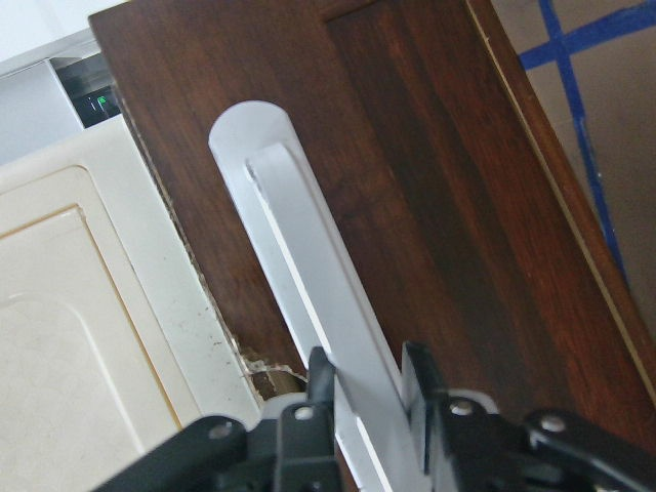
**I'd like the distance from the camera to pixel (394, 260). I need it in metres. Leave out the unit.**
0.191

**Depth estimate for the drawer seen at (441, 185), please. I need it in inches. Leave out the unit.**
10.1

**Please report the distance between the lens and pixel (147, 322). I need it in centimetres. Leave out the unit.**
24.2

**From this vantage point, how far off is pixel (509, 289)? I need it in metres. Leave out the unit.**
0.257

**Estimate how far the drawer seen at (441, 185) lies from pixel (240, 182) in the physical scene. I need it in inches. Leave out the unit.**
5.1

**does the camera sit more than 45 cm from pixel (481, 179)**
no

